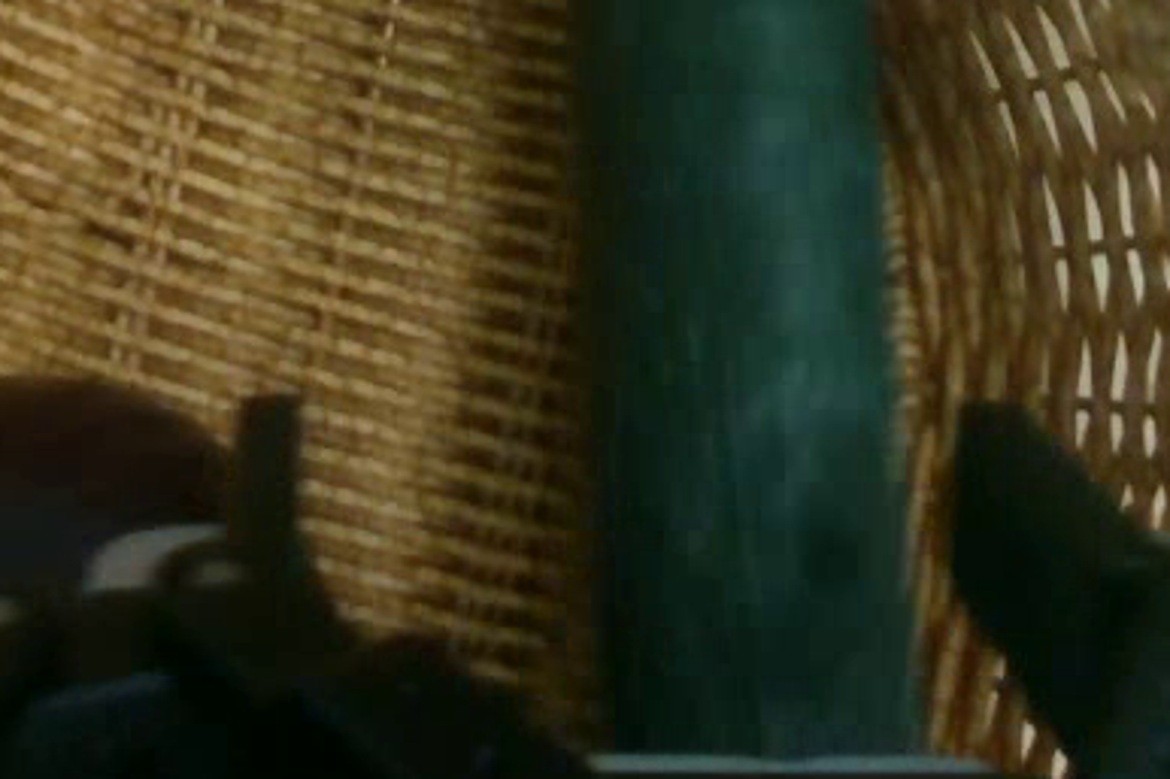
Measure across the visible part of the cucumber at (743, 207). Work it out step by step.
Physical span ≈ 3.7 cm
Edges: (586, 218), (880, 199)
Apparent span = √((880 − 586)² + (218 − 199)²) = 295 px
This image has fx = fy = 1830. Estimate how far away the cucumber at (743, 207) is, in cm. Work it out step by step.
Distance = focal length × physical span / apparent span = 1830 × 3.7 / 295 = 23.0 cm
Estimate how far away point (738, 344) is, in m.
0.23
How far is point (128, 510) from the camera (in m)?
0.21
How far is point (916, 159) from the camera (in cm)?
26.1
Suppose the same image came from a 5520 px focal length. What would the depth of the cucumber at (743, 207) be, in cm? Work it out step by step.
Distance = focal length × physical span / apparent span = 5520 × 3.7 / 295 = 69.2 cm
